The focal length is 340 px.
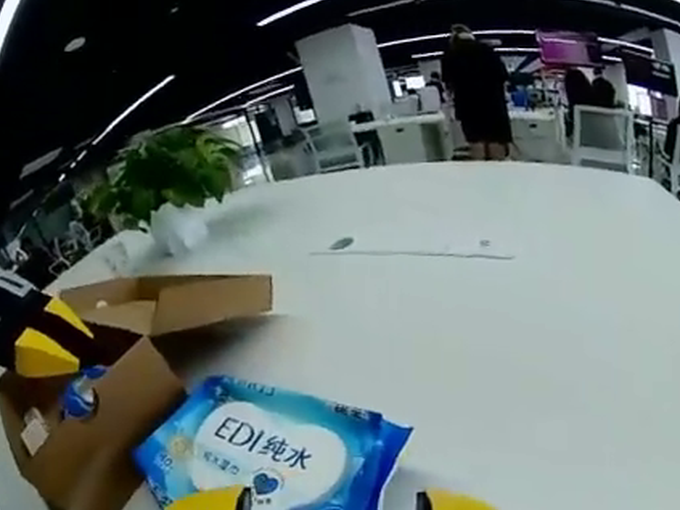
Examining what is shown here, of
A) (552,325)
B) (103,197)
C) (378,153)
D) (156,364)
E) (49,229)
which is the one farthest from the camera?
(49,229)

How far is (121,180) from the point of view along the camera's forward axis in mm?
622

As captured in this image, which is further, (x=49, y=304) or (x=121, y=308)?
(x=121, y=308)

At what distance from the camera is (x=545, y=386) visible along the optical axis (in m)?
0.204

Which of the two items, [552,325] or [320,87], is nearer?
[552,325]

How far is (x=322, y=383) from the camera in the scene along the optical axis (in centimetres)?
26.5

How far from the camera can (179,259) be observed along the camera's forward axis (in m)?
0.713

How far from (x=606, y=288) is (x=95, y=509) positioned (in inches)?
20.42

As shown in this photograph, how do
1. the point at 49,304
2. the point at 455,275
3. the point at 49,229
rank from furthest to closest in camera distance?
1. the point at 49,229
2. the point at 455,275
3. the point at 49,304

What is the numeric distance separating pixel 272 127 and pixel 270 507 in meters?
6.522

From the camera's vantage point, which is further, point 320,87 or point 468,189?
point 320,87

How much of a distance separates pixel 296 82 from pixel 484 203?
597.4 cm

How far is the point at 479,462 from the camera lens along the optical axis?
167 mm

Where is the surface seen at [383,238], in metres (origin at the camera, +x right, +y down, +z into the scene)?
(0.065, -0.025, 0.513)

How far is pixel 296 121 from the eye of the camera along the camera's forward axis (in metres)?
5.894

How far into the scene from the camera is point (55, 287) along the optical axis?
1.077 meters

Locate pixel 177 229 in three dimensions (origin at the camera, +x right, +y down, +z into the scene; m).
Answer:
(-0.377, -0.075, 0.737)

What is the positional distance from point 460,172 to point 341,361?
2.212 ft

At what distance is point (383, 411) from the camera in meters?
0.225

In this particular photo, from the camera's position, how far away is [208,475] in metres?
0.163

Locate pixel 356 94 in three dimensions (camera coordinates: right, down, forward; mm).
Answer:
(266, -2663, 5126)

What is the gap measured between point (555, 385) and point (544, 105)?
5798mm

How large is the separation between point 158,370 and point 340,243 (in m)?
0.349
